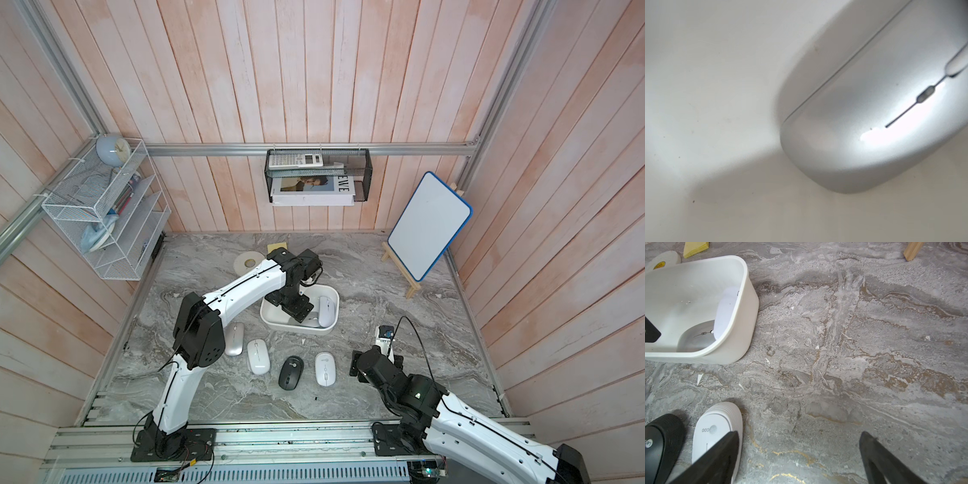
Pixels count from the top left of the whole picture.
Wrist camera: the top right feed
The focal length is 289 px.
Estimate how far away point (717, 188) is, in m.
0.182
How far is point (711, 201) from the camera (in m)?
0.187
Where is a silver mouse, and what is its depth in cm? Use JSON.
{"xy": [884, 107], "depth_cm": 13.6}
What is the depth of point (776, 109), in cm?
15.5
